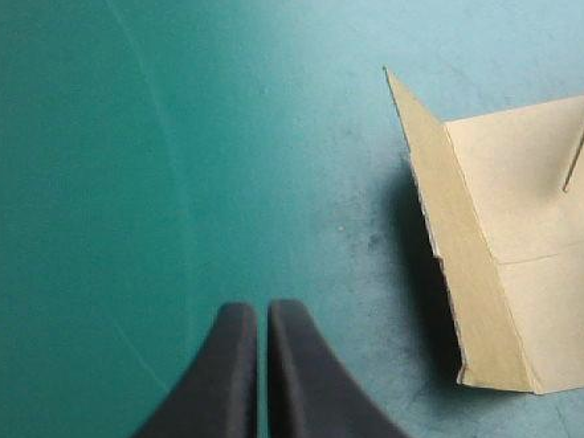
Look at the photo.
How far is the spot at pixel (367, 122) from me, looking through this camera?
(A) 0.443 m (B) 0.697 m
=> (A)
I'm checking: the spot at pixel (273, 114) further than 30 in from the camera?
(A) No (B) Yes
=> (A)
